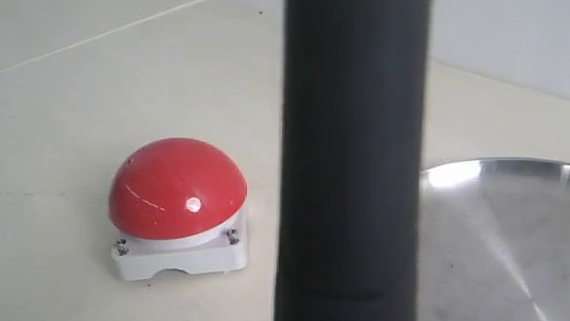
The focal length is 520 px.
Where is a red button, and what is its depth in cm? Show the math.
Location: (176, 188)
Endpoints: (110, 188), (246, 188)
Size in the image = 246 - 110 = 136 px
Physical size ≈ 8.4 cm
Depth = focal length * physical size / size in the image = 520 * 8.4 / 136 = 32.1 cm
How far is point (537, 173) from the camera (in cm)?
38.7
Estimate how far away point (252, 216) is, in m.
0.39
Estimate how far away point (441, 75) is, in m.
0.55
